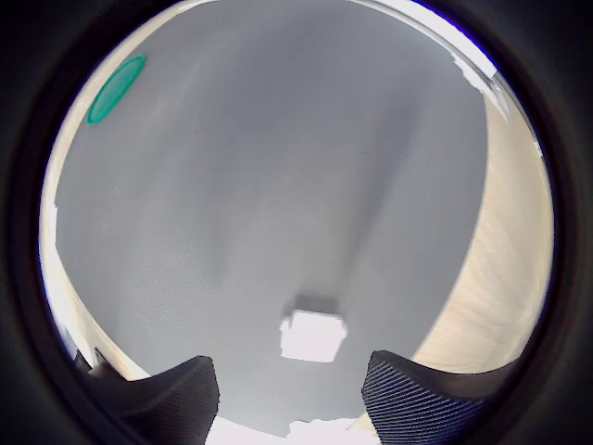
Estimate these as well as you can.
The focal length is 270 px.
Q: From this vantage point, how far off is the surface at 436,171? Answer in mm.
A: about 129mm
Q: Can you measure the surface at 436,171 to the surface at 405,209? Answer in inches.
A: about 1.4in
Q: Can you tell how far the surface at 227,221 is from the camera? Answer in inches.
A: about 4.9in
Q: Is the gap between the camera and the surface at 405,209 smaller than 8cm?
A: nope
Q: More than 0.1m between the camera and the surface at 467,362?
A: yep
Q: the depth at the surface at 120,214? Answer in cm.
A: about 12.3cm
